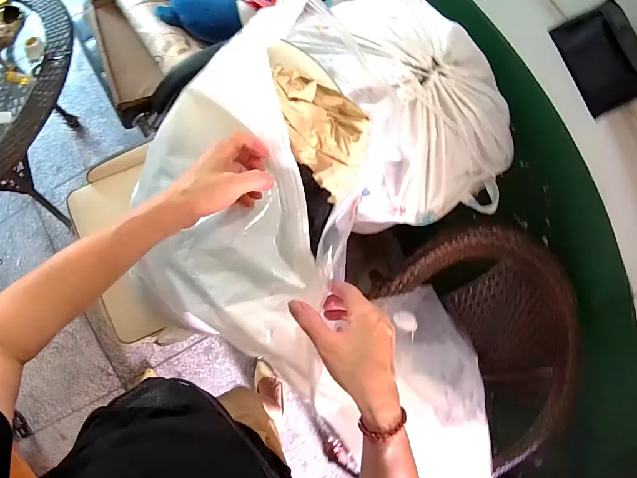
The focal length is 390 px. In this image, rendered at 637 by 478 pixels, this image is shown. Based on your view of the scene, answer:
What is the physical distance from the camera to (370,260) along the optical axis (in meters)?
1.65

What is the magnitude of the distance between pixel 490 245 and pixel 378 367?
637mm

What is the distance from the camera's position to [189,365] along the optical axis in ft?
4.02

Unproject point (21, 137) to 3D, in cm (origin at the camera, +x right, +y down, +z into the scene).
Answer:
(-59.0, -24.0, 60.3)

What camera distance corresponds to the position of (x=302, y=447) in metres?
1.27

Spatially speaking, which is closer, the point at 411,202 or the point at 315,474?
the point at 411,202

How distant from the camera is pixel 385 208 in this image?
2.423 feet

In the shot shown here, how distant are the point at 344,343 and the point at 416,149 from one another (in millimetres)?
480

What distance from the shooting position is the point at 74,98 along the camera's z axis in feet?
4.35

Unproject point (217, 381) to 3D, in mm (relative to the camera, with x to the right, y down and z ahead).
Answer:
(-340, 486, 1220)

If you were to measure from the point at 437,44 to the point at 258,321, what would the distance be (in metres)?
0.62

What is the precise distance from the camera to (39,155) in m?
1.22

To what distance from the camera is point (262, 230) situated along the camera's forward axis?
408 mm

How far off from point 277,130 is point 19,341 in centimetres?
32.0

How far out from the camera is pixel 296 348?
0.40 metres

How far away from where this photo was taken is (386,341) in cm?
34.0

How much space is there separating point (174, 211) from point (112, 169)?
71.1cm

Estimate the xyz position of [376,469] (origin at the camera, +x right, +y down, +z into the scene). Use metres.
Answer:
(0.067, 0.218, 0.323)

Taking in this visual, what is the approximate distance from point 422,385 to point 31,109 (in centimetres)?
92.8
